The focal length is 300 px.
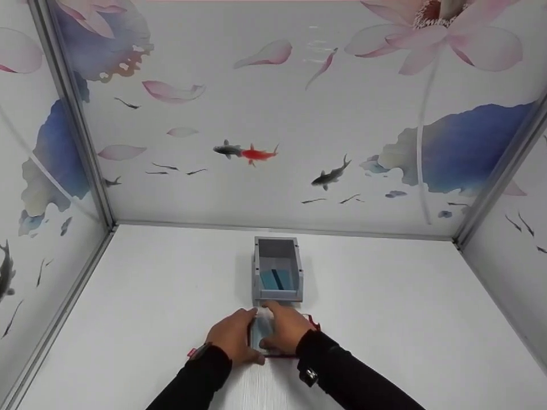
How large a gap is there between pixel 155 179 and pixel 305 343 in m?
0.67

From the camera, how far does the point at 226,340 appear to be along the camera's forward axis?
0.61 meters

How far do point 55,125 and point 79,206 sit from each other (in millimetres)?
250

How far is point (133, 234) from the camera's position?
0.96 metres

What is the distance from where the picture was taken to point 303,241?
1014mm

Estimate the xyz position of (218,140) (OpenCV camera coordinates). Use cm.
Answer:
(-16.0, -18.7, 86.6)

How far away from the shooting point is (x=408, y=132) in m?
0.88

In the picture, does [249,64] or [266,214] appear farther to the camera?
[266,214]

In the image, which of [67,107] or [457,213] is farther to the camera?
[457,213]

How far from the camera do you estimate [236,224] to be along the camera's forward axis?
107.5 cm

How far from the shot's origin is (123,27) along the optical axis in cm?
67.1

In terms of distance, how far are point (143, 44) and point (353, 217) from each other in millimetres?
799

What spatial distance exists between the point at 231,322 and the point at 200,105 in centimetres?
55.6

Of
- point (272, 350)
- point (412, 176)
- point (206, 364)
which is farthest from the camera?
point (412, 176)

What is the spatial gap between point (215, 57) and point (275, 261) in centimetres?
58.0

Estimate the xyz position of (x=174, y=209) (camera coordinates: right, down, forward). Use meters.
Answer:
(-0.345, 0.015, 1.025)

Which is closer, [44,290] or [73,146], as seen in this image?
[44,290]

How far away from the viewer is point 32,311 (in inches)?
26.11

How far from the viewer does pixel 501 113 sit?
0.85 meters

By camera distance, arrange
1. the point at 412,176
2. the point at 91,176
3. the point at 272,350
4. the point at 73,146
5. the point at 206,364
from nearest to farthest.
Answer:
1. the point at 206,364
2. the point at 272,350
3. the point at 73,146
4. the point at 91,176
5. the point at 412,176

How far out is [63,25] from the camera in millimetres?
659

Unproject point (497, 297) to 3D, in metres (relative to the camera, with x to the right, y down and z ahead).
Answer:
(0.664, 0.274, 0.969)

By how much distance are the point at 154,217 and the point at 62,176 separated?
0.34 metres
